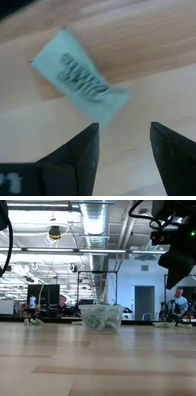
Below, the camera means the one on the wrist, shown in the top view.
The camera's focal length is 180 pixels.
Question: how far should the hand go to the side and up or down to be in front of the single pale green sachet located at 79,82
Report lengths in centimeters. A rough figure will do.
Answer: Adjust 3 centimeters left and 3 centimeters up.

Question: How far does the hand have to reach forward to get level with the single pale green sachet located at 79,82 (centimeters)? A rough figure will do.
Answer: Estimated 2 centimeters.

